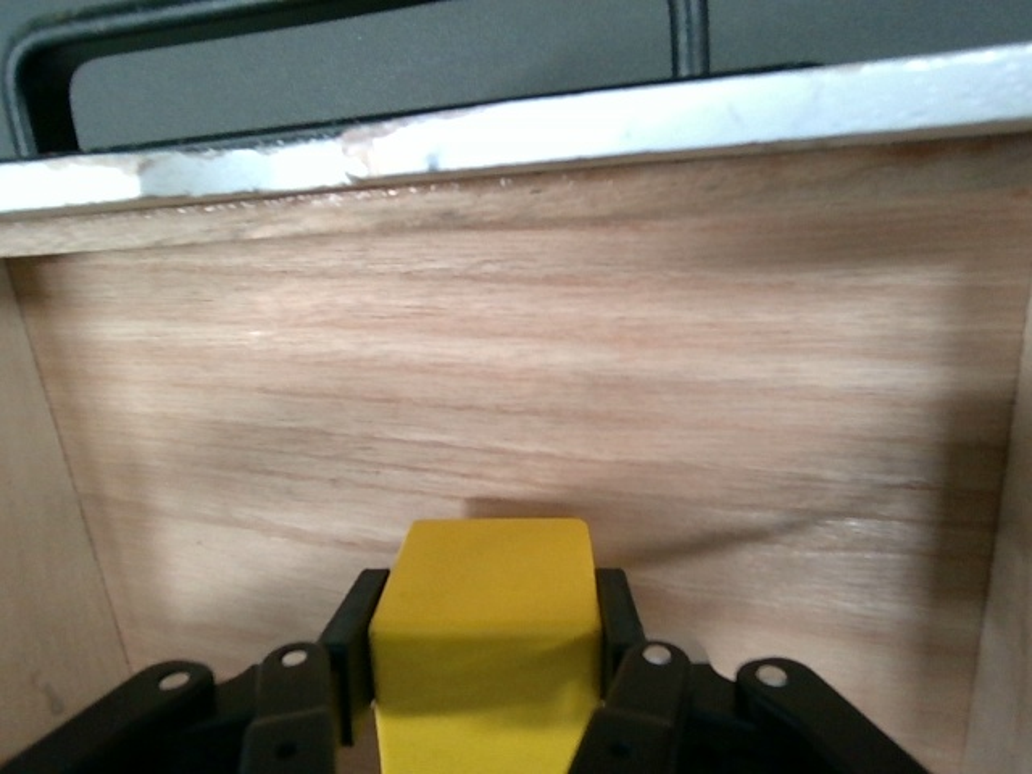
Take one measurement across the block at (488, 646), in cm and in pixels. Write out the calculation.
Real size ≈ 4.6 cm
Edges: (371, 646), (600, 646)
Size in the image = 600 - 371 = 229 px
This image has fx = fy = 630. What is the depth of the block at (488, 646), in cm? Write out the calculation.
Distance = focal length * real size / size in the image = 630 * 4.6 / 229 = 12.7 cm
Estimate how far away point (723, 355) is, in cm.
16.0
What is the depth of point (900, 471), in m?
0.16
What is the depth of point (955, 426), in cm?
15.4
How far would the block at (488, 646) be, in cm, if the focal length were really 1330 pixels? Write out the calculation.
Distance = focal length * real size / size in the image = 1330 * 4.6 / 229 = 26.7 cm
